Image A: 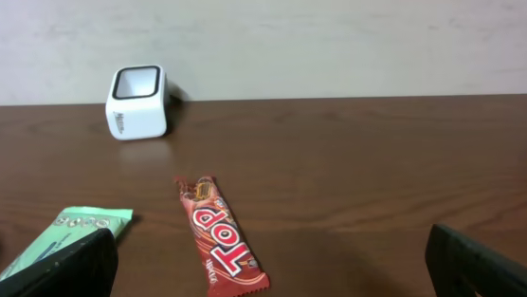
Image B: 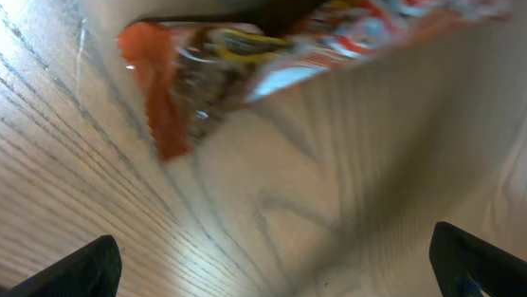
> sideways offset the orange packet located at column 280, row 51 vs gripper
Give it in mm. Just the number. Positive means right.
5
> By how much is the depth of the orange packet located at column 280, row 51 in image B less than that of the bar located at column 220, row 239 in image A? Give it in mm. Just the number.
176
